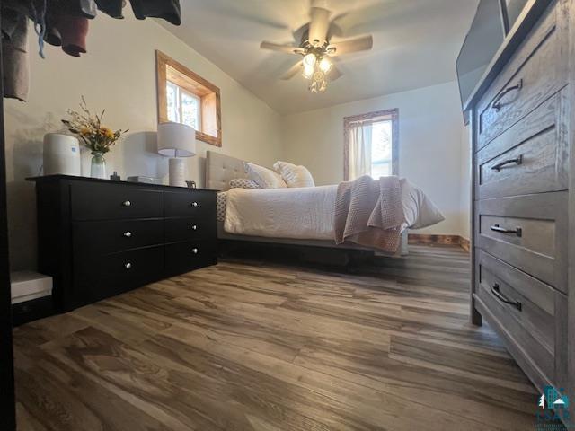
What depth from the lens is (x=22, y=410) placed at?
22.9 inches

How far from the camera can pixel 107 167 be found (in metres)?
1.79

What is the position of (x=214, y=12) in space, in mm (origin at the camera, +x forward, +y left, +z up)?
(2061, 679, 1886)

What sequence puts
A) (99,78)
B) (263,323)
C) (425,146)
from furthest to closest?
(425,146) → (99,78) → (263,323)

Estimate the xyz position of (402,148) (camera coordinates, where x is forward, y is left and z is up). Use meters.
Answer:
(3.65, -1.90, 1.10)

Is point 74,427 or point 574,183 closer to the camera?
point 574,183

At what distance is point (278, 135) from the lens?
4430mm

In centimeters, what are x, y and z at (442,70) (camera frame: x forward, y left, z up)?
(302, -211, 197)

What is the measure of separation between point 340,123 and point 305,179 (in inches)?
70.0

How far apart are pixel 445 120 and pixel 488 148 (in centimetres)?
328

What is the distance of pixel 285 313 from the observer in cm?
112

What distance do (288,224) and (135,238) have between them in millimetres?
1161

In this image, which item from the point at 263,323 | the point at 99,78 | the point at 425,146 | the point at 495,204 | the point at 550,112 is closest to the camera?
the point at 550,112

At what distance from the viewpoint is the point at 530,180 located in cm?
58

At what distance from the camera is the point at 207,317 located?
109 cm

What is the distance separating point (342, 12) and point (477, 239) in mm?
2272

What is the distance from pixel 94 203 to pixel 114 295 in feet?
1.86

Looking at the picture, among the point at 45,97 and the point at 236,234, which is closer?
the point at 45,97

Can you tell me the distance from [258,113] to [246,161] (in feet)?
3.11

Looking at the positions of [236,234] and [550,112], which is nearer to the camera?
[550,112]

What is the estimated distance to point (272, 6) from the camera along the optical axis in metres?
1.99

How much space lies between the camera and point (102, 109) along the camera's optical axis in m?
1.77

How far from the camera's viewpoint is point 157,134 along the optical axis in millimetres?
2004
